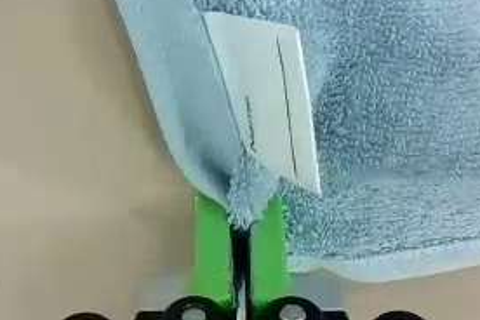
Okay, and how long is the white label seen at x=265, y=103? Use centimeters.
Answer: 4 centimeters
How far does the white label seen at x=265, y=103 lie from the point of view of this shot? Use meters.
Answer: 0.13 meters
